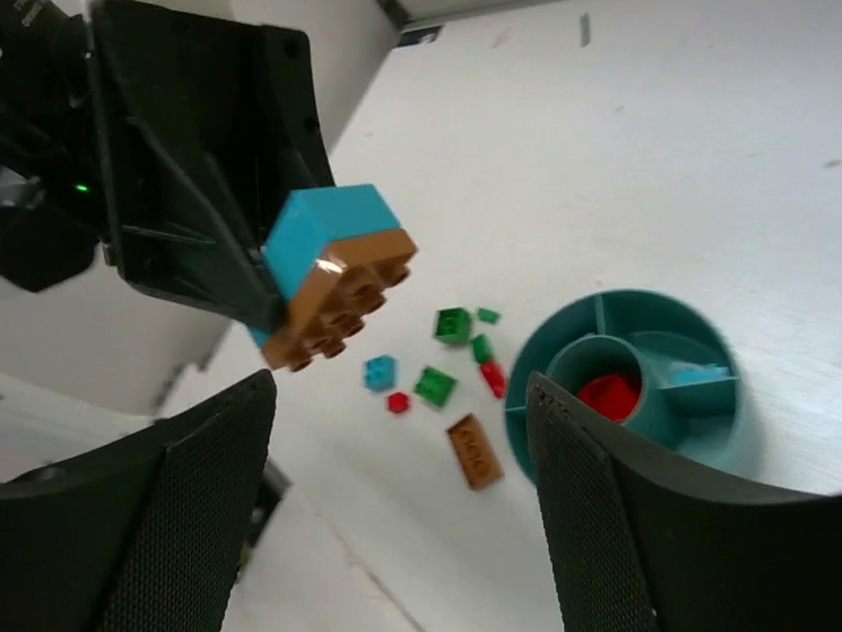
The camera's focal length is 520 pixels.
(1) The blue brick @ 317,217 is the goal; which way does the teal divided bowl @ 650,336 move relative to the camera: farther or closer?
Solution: closer
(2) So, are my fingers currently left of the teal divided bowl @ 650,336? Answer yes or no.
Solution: yes
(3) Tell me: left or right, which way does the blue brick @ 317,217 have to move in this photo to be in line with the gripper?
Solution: right
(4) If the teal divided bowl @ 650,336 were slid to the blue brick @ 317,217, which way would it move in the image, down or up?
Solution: up
